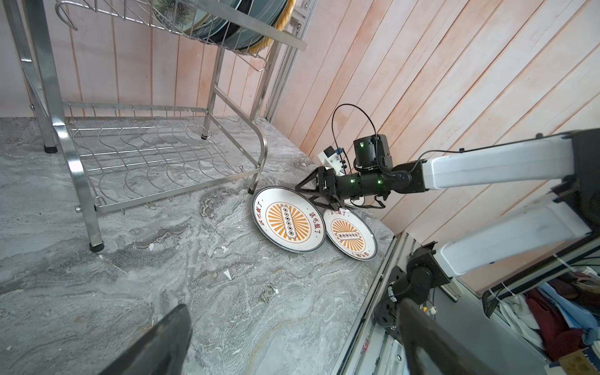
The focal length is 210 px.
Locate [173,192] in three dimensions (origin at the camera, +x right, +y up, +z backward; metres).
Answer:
(-0.230, 0.001, -0.403)

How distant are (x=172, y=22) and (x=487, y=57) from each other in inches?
29.17

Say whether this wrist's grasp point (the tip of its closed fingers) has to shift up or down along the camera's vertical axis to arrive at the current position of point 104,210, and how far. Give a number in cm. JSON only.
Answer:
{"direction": "up", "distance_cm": 3.0}

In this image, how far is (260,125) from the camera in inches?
33.84

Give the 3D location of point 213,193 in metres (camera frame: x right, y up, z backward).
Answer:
(-0.188, -0.001, -0.493)

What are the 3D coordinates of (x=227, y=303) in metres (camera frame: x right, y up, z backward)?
(-0.107, -0.168, -0.341)

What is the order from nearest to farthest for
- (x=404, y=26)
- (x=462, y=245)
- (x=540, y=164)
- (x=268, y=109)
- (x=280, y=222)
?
(x=540, y=164)
(x=462, y=245)
(x=280, y=222)
(x=404, y=26)
(x=268, y=109)

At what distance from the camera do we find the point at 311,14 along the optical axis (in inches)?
30.24

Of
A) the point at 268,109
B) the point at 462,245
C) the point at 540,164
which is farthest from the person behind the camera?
the point at 268,109

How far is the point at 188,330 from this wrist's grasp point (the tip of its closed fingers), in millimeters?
46

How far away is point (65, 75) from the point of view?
445 millimetres

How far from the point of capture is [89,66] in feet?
1.52

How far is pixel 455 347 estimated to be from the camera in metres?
0.07

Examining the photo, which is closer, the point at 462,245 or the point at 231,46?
the point at 231,46

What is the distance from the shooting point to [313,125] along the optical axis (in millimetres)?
886

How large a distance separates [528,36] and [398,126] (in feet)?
1.07

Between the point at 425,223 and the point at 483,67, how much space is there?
45.1cm

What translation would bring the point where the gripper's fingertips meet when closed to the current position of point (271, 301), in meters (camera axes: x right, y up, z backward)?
(-0.040, -0.129, -0.281)

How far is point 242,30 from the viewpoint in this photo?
1.008 feet

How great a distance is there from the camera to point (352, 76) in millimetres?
755

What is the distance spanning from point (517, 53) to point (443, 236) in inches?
19.86

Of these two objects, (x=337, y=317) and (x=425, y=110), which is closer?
(x=337, y=317)

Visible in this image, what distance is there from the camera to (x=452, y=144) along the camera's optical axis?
644mm

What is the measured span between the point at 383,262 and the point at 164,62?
2.583 feet

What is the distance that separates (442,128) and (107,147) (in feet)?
2.90

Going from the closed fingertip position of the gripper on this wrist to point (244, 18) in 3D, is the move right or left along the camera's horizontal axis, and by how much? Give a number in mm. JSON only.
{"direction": "left", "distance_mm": 58}

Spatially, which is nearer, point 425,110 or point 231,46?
point 231,46
